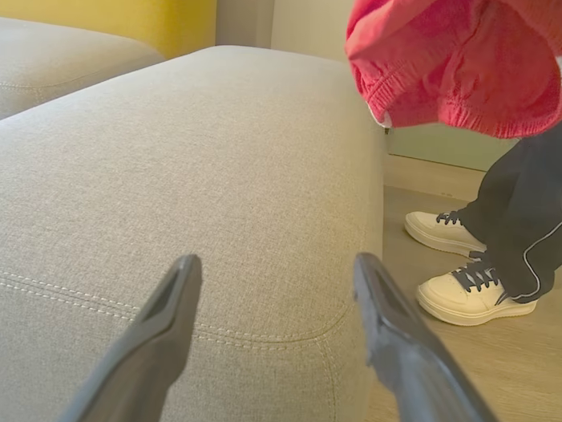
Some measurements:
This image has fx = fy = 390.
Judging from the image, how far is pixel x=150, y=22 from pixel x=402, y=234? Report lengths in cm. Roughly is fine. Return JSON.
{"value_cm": 89}

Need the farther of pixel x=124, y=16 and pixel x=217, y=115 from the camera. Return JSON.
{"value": "pixel x=124, y=16"}

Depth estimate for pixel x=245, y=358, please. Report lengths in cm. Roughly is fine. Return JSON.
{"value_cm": 29}

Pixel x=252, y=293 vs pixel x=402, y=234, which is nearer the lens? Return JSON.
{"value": "pixel x=252, y=293"}

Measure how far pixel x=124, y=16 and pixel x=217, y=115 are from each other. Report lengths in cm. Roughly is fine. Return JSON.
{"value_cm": 73}

